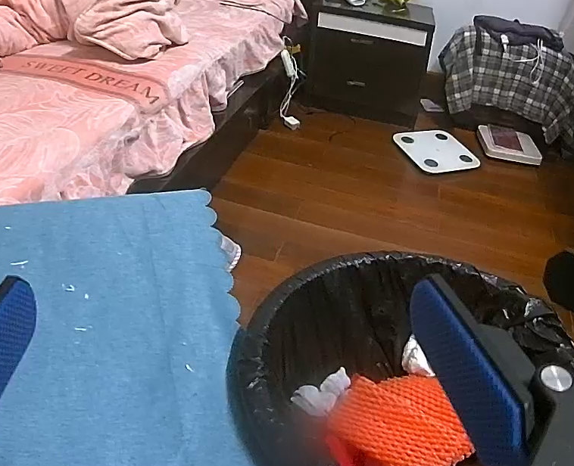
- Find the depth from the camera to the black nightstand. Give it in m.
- 1.792 metres
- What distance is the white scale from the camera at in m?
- 1.791 metres
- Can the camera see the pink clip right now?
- nope
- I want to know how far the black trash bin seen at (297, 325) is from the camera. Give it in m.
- 0.473 metres
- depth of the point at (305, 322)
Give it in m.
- 0.484 metres
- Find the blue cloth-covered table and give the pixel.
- (70, 340)
